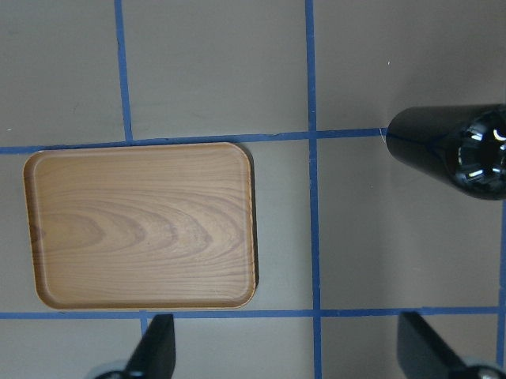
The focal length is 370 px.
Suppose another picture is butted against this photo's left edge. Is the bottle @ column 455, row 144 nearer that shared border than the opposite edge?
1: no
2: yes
1
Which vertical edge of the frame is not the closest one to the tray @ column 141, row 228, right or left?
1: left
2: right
2
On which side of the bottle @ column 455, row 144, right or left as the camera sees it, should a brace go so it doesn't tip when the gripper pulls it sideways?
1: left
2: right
1
